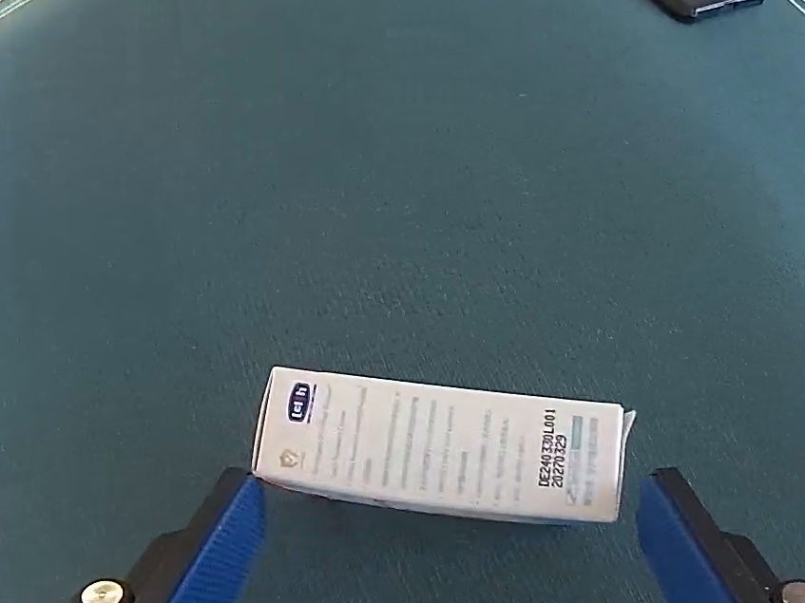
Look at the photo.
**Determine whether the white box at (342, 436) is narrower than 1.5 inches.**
yes

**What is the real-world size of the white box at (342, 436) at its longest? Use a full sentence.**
The estimate for the length of the white box at (342, 436) is 3.0 inches.

